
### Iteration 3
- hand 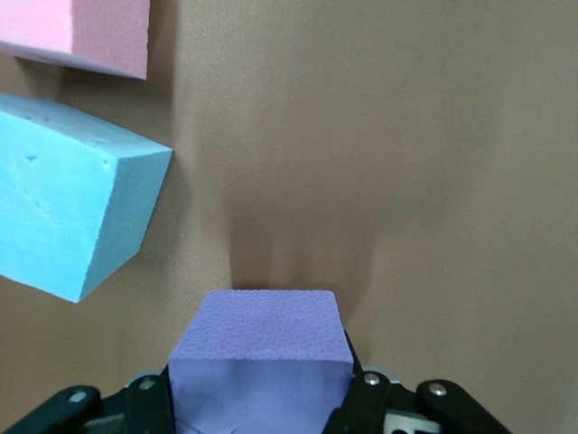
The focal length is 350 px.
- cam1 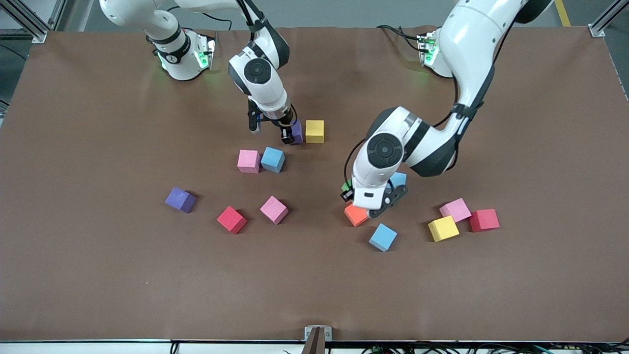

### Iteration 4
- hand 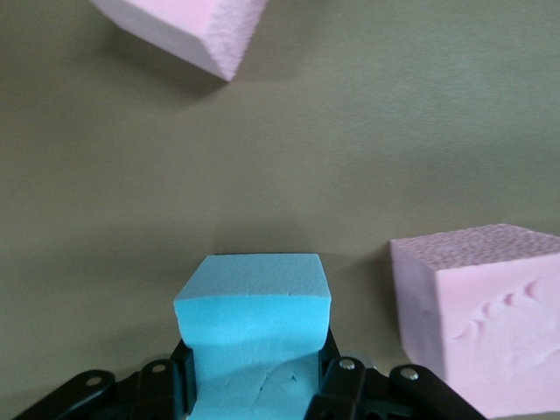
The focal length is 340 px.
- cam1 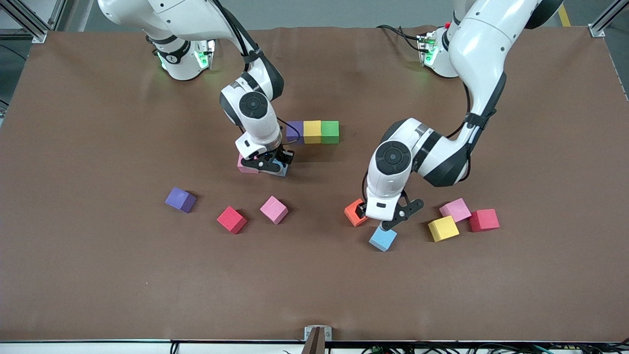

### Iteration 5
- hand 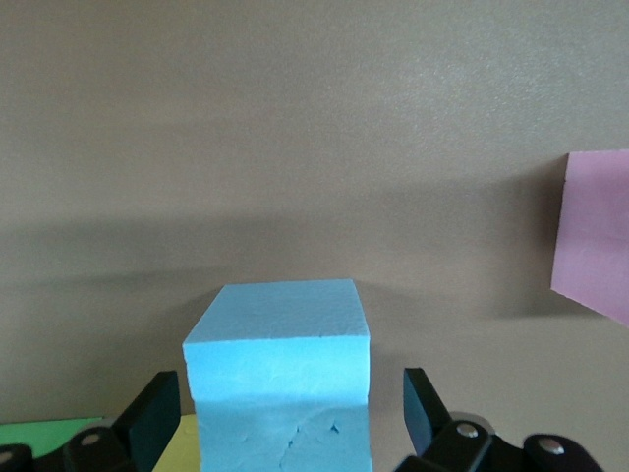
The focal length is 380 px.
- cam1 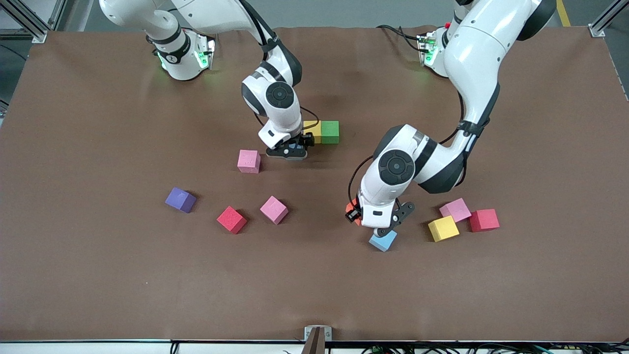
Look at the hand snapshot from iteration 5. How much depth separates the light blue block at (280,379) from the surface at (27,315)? 0.063m farther.
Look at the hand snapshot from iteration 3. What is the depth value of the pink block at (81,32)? Roughly 0.117m.
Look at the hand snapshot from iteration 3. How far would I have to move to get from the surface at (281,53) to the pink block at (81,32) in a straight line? Around 0.083m.
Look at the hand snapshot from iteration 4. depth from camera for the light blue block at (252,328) Roughly 0.122m from the viewpoint.
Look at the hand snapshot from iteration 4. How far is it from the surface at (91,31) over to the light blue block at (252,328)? Roughly 0.170m in a straight line.
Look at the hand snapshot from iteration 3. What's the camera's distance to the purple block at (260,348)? Roughly 0.115m.
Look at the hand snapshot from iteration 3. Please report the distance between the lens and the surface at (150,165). It's roughly 0.152m from the lens.
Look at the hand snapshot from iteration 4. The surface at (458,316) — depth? Looks like 0.125m.
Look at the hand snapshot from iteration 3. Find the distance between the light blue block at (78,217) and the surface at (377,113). Estimated: 0.139m.
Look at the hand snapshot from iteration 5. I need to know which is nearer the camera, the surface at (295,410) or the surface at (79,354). Closer: the surface at (295,410)
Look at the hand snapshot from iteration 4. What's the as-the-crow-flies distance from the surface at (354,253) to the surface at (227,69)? ~0.114m
